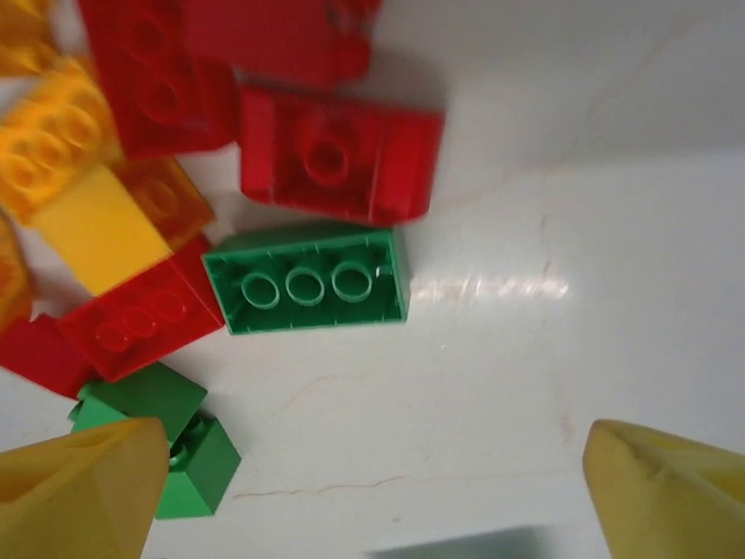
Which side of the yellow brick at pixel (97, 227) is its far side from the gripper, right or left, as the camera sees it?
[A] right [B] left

[B] left

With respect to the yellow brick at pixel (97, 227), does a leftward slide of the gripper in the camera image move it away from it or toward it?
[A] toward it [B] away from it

[A] toward it

